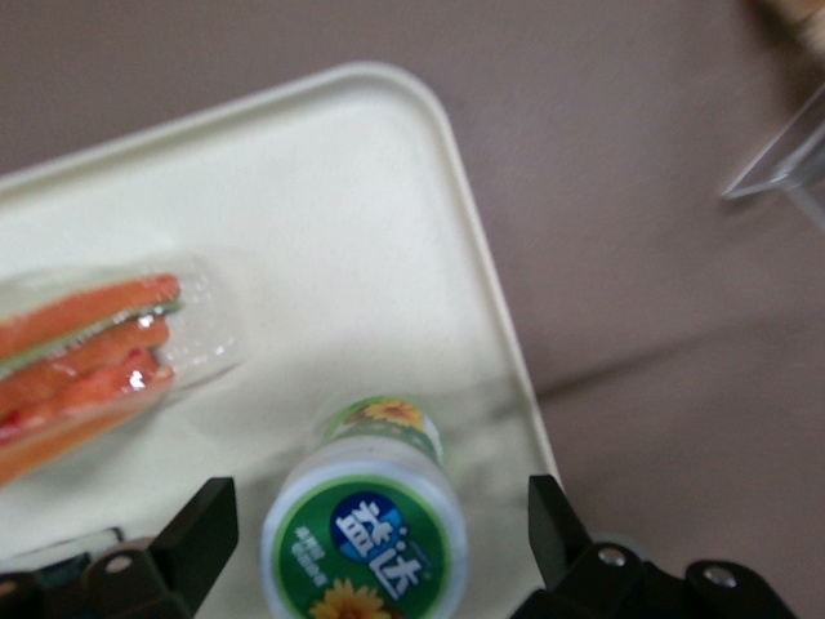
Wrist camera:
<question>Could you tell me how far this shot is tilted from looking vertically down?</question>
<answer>3°</answer>
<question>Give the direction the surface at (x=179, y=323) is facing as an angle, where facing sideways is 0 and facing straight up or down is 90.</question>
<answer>76°</answer>
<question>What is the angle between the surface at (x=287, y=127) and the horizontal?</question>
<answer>3°</answer>
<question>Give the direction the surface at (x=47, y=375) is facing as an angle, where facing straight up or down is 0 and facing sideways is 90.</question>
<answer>68°</answer>
